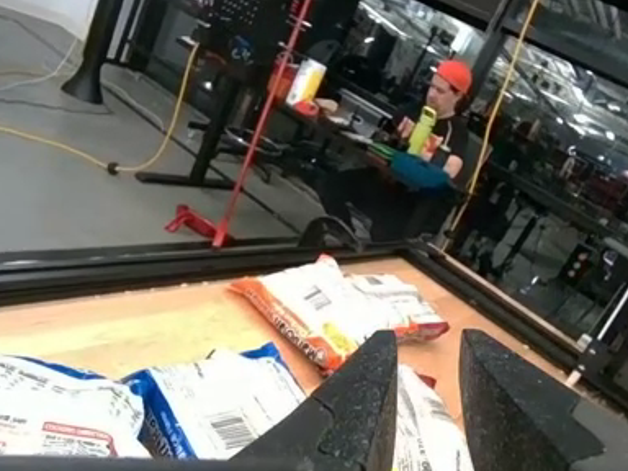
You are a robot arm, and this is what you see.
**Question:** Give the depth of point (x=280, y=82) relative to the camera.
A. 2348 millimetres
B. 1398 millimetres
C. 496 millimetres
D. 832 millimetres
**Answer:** A

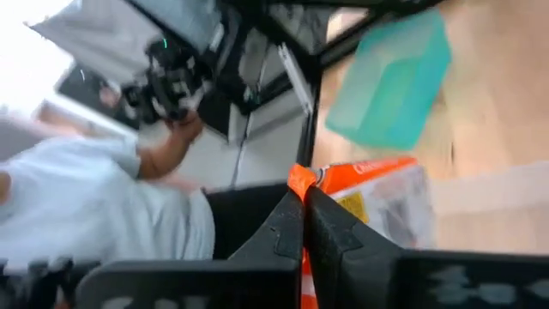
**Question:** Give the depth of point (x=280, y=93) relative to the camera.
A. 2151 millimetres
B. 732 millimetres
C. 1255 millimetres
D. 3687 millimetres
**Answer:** B

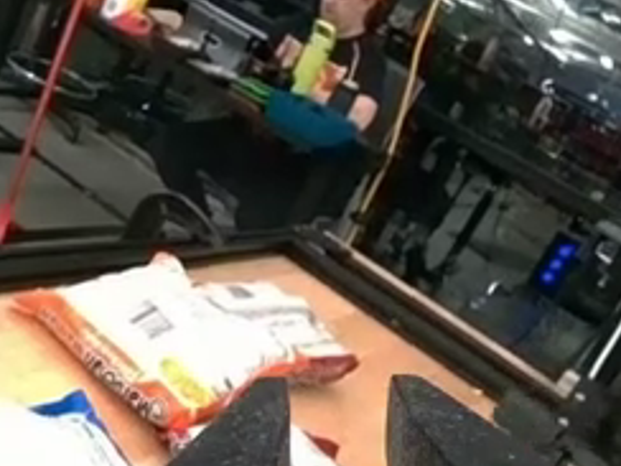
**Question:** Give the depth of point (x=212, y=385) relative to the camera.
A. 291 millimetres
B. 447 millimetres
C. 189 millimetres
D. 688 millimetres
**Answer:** B

